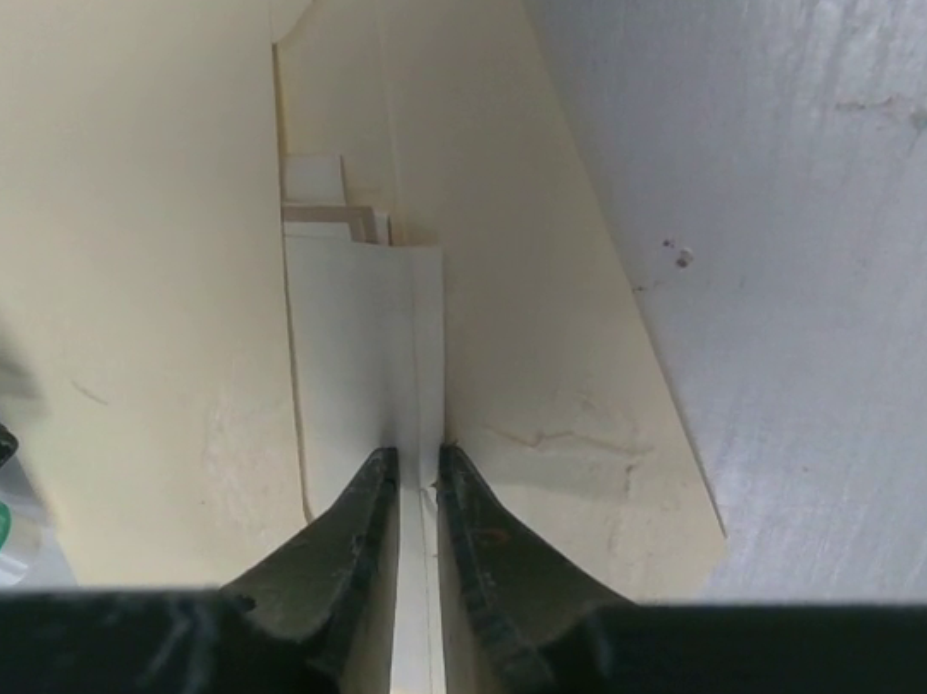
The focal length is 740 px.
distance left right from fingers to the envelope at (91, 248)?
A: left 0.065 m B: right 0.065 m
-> A
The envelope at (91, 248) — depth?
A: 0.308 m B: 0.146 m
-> B
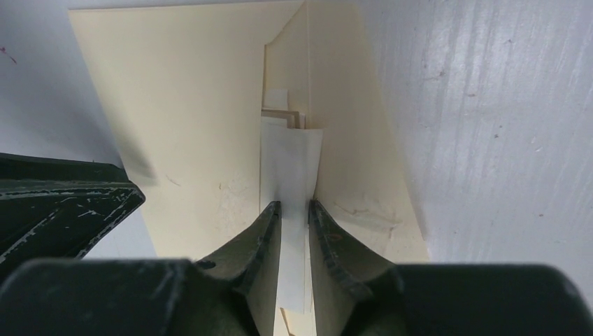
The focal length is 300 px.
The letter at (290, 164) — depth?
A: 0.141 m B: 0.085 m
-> A
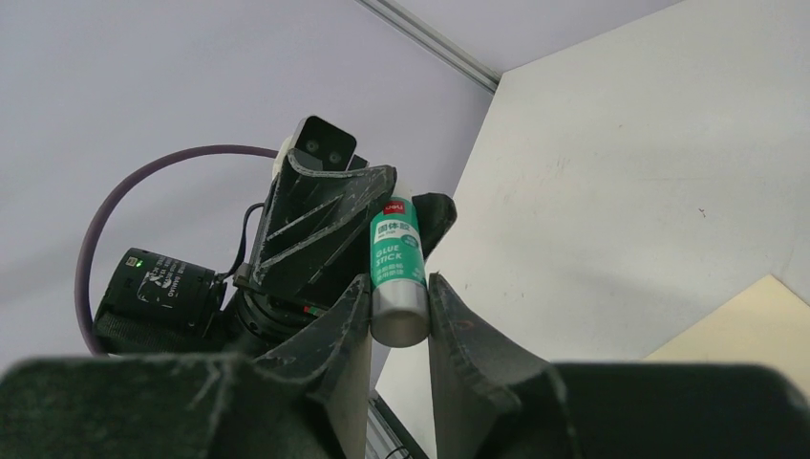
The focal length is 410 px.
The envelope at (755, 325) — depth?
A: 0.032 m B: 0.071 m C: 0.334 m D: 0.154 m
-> C
